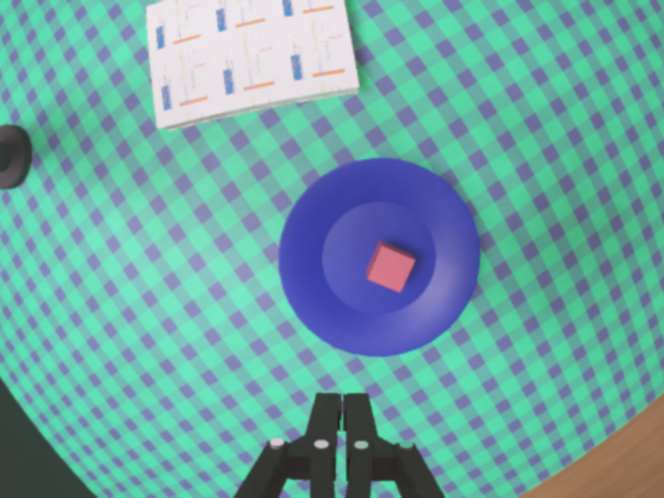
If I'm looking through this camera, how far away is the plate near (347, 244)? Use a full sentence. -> The camera's distance to the plate near (347, 244) comes out to 44.4 centimetres.
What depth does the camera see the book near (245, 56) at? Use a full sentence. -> In this image, the depth of the book near (245, 56) is roughly 38.8 centimetres.
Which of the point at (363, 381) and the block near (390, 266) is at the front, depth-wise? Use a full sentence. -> Looking at the point at (363, 381) and the block near (390, 266), what sits nearer the lens is the block near (390, 266).
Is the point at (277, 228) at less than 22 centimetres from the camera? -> nope
